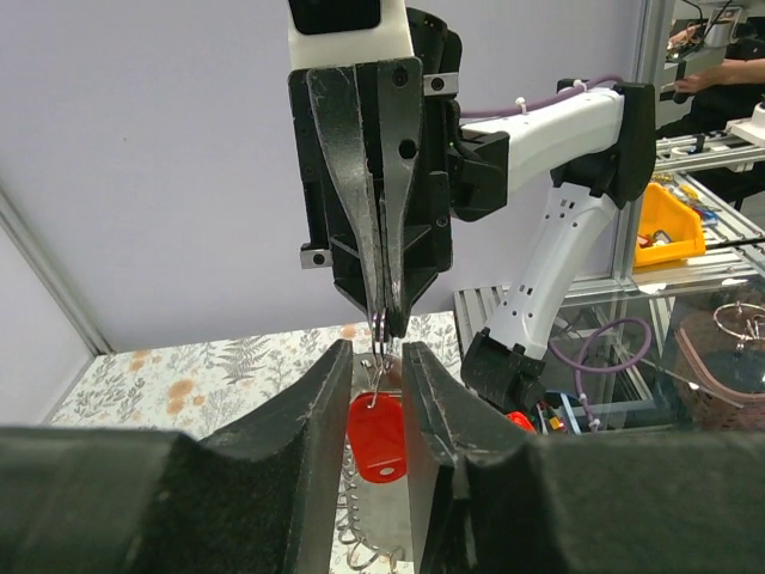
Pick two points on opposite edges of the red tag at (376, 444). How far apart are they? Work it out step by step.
Actual size ~ 3.2 cm
Edges: (372, 393), (380, 483)
Size in pixels = sqrt((380 - 372)**2 + (483 - 393)**2) = 90 px
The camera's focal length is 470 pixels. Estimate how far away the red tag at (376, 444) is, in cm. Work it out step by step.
Depth = focal length * actual size / size in pixels = 470 * 3.2 / 90 = 16.7 cm
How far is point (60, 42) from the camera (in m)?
0.641
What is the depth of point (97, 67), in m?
0.659
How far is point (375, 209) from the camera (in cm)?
18.4
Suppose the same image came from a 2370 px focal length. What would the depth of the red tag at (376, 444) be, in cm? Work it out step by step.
Depth = focal length * actual size / size in pixels = 2370 * 3.2 / 90 = 84.3 cm
